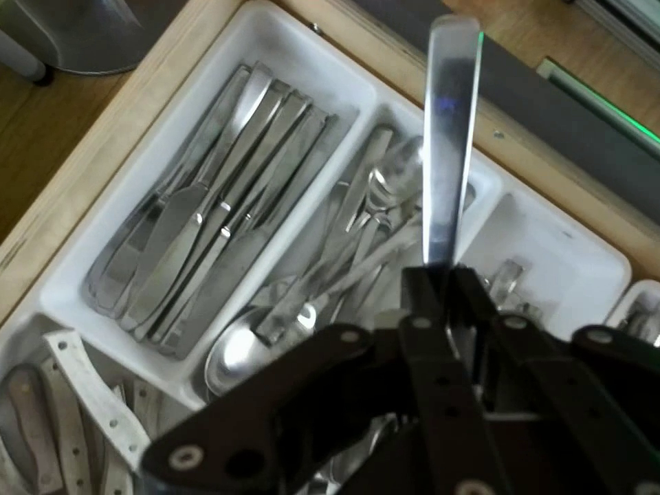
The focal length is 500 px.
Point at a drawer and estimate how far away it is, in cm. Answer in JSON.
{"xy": [547, 222], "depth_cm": 40.4}
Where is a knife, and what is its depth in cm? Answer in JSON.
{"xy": [25, 383], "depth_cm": 38.5}
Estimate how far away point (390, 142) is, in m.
0.416
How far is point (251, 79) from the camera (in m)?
0.405
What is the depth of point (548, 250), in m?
0.427
